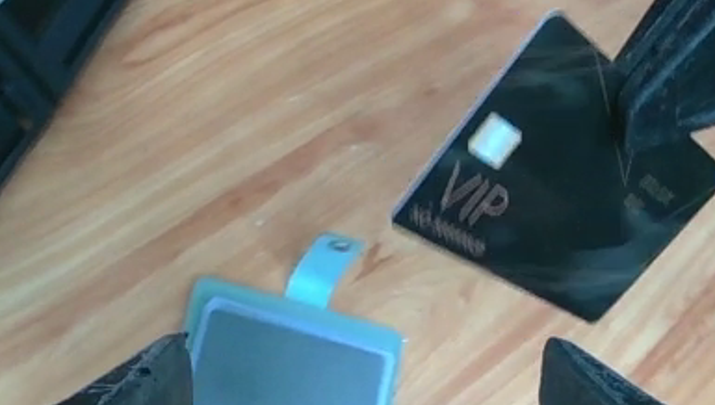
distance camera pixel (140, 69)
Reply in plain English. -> Maybe 411 millimetres.
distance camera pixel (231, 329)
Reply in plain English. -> Maybe 366 millimetres.
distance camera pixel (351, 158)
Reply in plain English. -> Maybe 430 millimetres.
